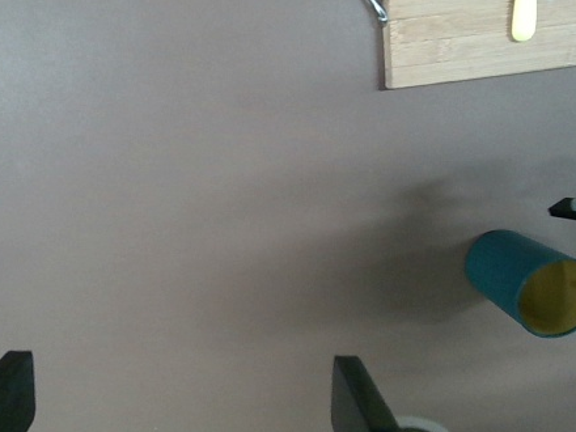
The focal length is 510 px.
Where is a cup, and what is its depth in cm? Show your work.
Pixel: (542, 287)
Endpoints: (512, 317), (549, 247)
Apparent size = sqrt((549 - 512)**2 + (317 - 247)**2) = 79 px
True size ~ 7.6 cm
Distance from the camera = focal length * true size / apparent size = 510 * 7.6 / 79 = 49.1 cm
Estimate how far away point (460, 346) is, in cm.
58.3
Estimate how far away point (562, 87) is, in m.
0.524
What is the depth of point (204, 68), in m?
0.497
